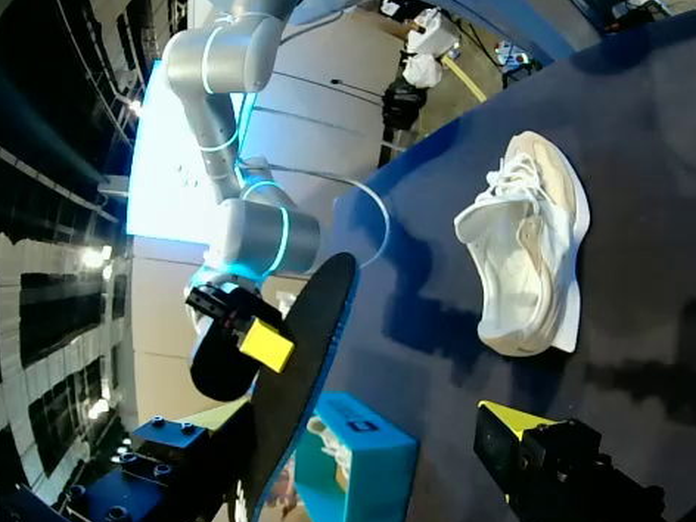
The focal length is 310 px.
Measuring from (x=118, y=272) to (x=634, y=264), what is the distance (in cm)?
520.8

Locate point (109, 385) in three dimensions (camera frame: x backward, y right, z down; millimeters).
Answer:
(-3758, -4020, 1933)

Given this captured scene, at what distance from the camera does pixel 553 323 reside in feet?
0.87

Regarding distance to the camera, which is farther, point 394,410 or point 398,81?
point 398,81

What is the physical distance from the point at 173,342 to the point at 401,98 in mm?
2596

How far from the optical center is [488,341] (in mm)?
277

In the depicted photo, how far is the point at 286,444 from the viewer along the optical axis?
135 mm

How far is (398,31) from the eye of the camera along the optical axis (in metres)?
2.33

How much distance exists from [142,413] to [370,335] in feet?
8.07

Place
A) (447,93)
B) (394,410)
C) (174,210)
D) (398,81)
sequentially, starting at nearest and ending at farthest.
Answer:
(394,410) → (174,210) → (447,93) → (398,81)

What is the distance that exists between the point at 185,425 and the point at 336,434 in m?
0.53

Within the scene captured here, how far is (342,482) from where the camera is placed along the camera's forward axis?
0.72 meters

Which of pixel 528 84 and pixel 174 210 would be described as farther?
pixel 174 210

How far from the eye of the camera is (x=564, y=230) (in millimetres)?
280

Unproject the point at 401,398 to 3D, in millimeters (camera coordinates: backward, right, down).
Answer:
(-581, 107, 278)

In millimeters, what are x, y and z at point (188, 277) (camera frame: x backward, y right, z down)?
(-2111, -1194, 105)

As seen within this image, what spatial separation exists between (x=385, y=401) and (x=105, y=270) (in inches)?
192.84

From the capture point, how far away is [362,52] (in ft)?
7.48

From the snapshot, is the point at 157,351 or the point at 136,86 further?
the point at 136,86

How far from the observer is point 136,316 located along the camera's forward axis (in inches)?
77.86

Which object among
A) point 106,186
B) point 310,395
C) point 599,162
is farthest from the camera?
point 106,186

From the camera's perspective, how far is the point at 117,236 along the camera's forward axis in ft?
12.31

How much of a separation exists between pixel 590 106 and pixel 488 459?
0.44 meters
